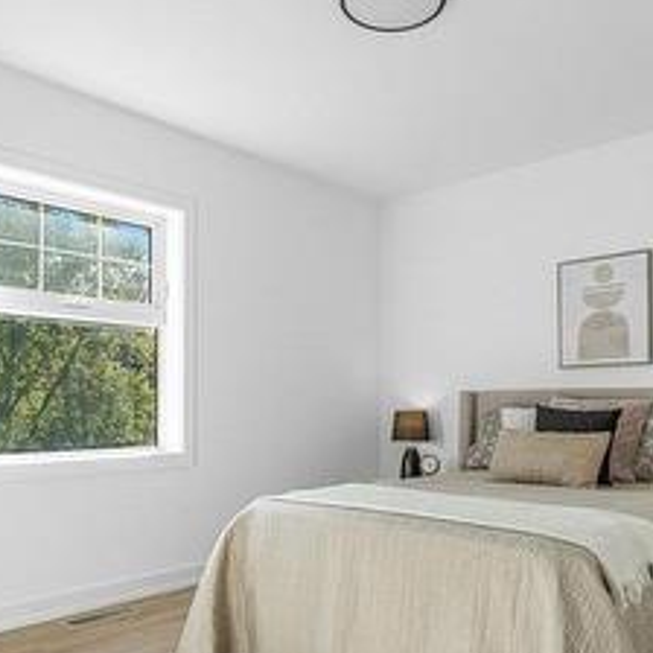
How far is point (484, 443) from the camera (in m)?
3.713
